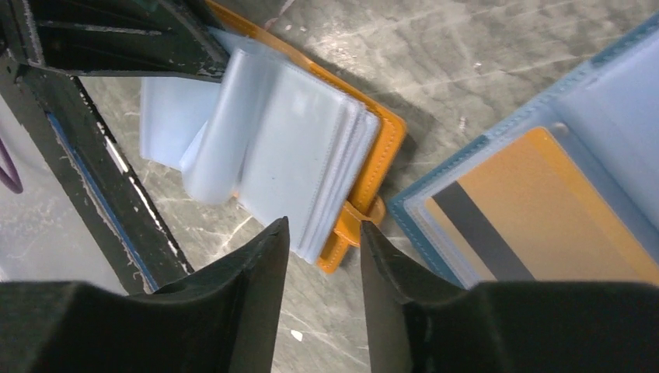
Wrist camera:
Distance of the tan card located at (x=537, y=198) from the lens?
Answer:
5 in
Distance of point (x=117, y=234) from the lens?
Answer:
13 in
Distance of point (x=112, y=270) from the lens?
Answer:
14 in
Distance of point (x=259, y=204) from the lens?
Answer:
8 in
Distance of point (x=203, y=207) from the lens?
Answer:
10 in
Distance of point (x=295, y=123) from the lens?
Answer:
7 in
